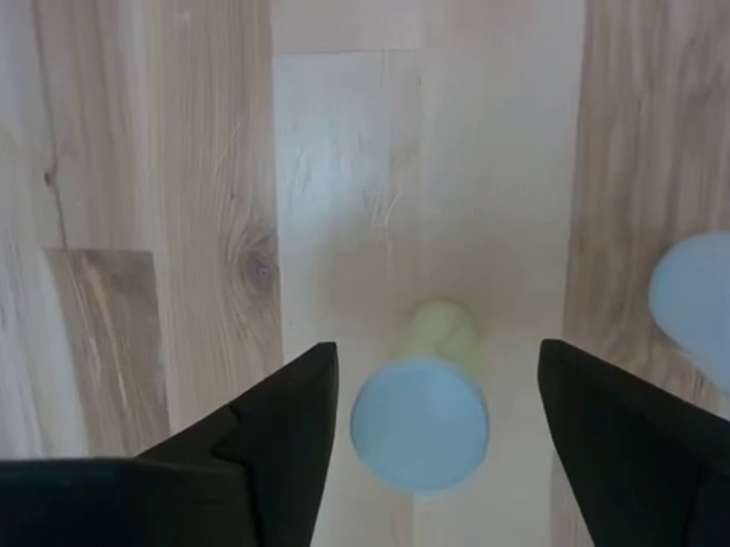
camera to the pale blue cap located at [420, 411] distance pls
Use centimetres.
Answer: 9.0 centimetres
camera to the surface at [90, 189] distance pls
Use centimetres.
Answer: 16.7 centimetres
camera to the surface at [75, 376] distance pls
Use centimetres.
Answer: 18.2 centimetres
